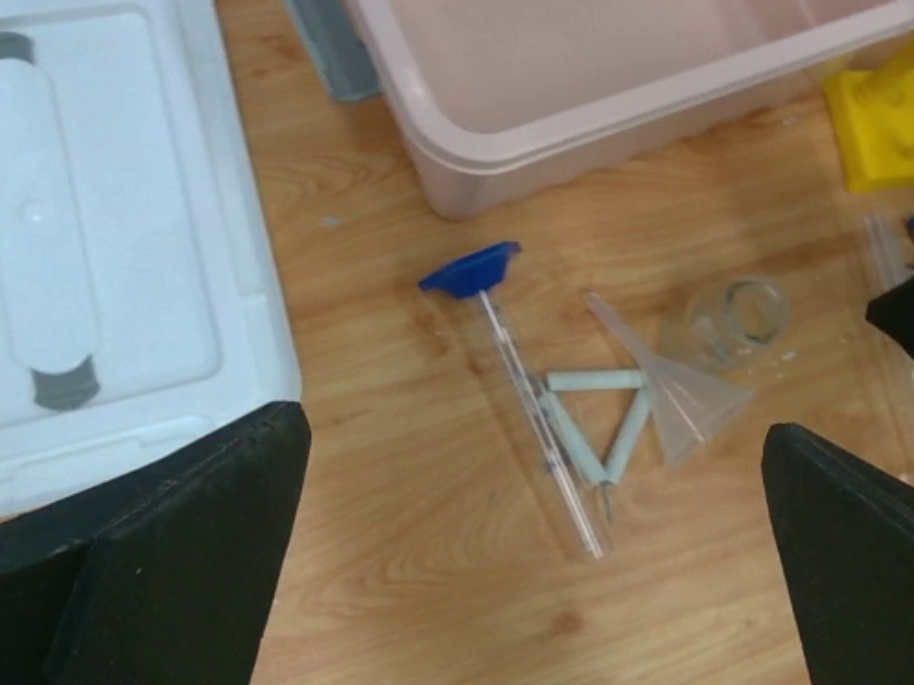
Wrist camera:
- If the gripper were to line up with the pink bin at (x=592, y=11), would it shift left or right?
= right
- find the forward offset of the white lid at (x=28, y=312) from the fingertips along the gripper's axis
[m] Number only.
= 0.168
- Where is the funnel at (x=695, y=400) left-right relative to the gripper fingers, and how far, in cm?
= 8.3 right
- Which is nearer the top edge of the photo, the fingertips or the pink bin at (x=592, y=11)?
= The pink bin at (x=592, y=11).
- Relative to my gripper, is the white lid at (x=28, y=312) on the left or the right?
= left
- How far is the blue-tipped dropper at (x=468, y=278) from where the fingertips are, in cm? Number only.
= 25.5
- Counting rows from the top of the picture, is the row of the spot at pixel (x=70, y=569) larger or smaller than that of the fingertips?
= Larger.
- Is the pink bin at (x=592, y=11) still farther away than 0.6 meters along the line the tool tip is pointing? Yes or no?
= No.
